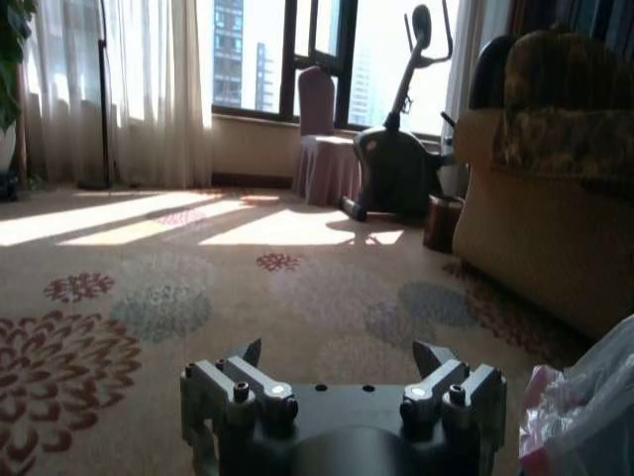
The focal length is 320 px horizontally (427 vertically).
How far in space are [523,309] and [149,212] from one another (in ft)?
7.09

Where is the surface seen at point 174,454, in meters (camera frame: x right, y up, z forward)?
(-0.317, -0.345, 0.693)

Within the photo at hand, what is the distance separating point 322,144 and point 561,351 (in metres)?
2.01

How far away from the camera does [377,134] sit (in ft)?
8.35

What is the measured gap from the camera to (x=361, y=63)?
11.071 ft

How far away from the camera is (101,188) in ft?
7.93

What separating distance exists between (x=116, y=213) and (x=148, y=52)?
1120 mm

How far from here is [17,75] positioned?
6.248 ft

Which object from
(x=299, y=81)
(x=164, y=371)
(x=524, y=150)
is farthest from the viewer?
(x=299, y=81)

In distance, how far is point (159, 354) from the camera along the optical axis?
955 millimetres

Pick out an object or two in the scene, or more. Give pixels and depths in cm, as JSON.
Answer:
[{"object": "curtains", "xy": [149, 88], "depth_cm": 254.7}]

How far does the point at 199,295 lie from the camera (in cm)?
127.1

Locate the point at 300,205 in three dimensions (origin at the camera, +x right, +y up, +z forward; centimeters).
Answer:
(-16.8, 22.6, 265.5)

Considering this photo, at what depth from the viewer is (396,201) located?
8.820 ft

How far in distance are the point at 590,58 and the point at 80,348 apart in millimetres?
2333

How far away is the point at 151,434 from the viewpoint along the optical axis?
727 mm

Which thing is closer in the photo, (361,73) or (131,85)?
(131,85)

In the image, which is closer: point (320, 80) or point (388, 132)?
point (388, 132)
